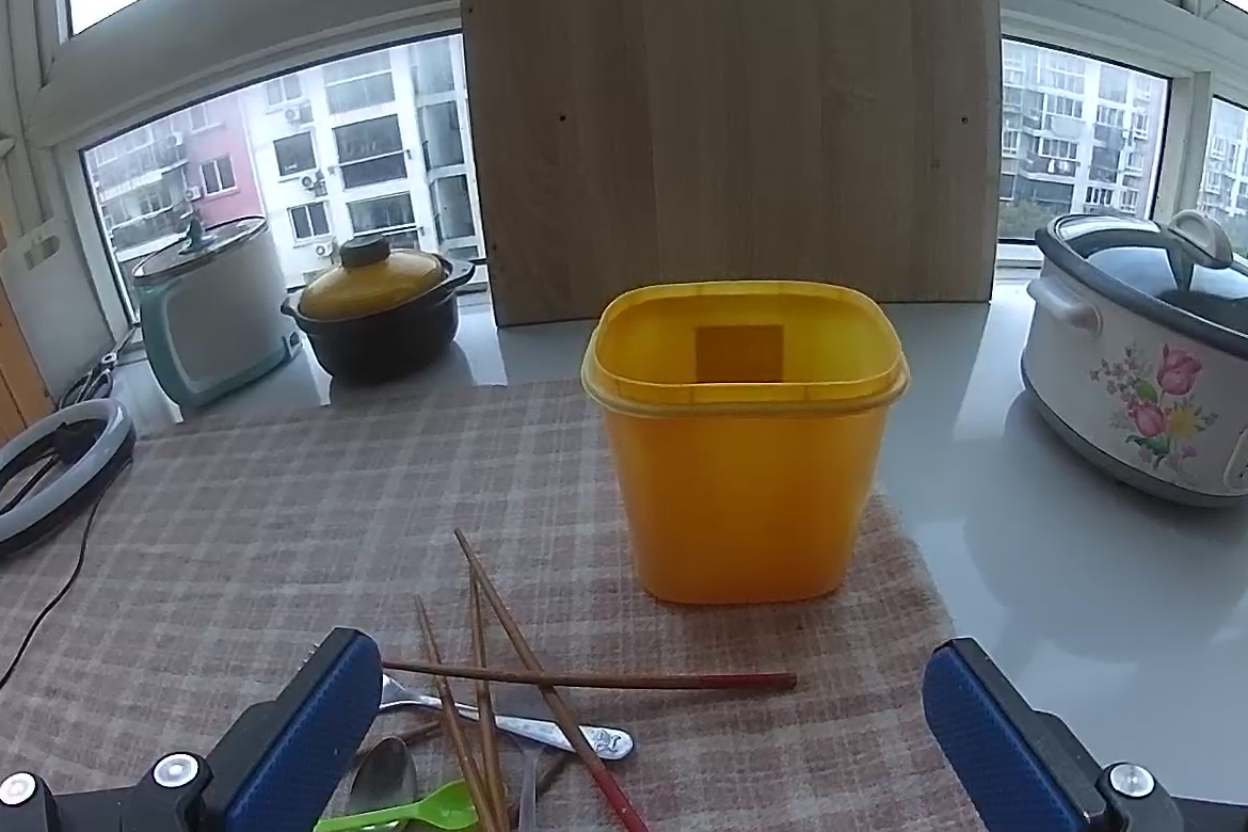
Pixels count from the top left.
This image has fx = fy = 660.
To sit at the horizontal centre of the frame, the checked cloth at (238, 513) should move right.
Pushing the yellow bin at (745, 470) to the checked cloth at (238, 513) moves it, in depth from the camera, farther
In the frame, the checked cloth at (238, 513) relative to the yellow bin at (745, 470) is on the left.
